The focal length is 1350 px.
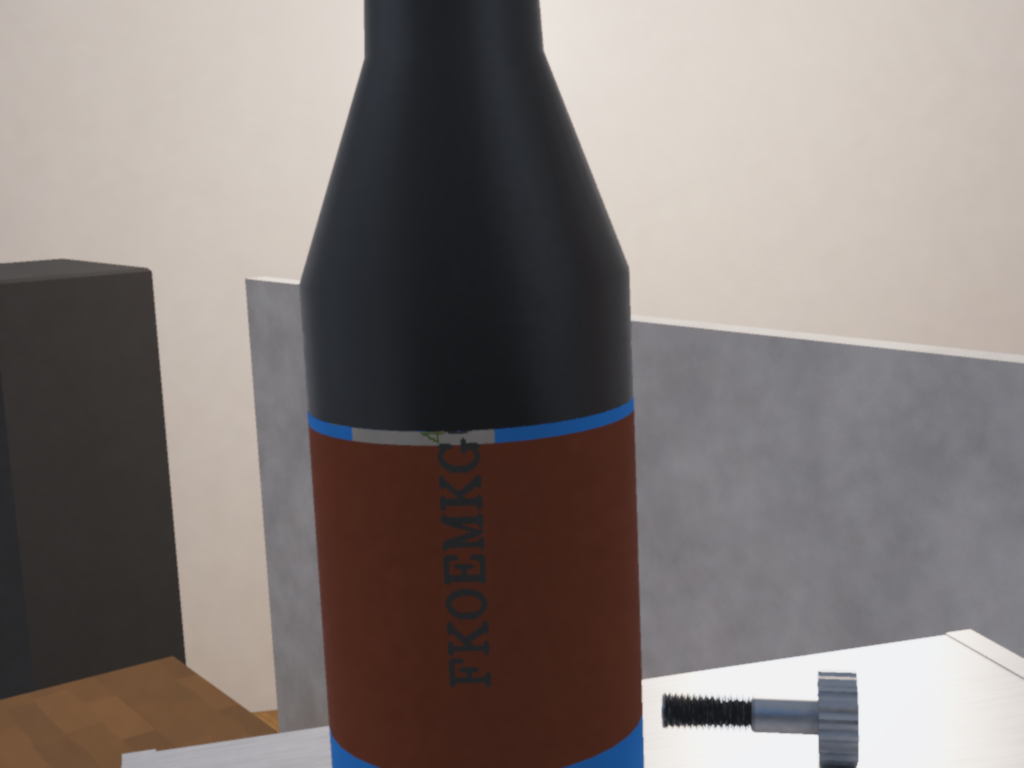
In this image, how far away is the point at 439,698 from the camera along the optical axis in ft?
0.751

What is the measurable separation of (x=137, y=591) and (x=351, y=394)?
1413mm

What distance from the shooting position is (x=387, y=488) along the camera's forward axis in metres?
0.225

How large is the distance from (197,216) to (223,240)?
0.077m

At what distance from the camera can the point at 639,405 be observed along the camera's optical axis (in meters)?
0.857

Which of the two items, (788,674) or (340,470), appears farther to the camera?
(788,674)

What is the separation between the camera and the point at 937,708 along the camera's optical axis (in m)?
0.382

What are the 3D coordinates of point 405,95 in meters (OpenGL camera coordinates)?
(-0.018, 0.048, -0.225)

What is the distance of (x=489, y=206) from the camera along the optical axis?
220 millimetres

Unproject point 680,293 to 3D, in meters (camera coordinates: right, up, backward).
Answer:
(0.402, 0.216, -3.223)

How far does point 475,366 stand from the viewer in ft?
0.718

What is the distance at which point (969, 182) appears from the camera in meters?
3.304

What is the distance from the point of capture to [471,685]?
0.228 meters

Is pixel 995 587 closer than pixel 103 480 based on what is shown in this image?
Yes

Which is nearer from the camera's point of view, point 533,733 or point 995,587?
point 533,733

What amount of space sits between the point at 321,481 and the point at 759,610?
59.3 centimetres

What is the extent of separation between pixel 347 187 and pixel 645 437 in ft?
2.102

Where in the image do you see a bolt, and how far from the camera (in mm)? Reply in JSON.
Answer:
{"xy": [782, 715], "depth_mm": 349}
